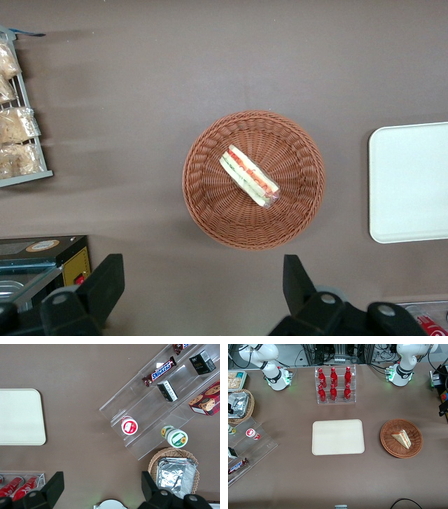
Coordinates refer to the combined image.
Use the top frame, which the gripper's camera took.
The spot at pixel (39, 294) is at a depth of 504 millimetres.
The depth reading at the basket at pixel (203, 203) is 598 millimetres.
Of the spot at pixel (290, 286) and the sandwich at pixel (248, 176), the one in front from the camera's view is the spot at pixel (290, 286).
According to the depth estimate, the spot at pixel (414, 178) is 605 millimetres from the camera.
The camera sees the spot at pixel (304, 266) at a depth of 642 millimetres.
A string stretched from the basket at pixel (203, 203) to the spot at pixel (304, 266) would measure 286 millimetres.
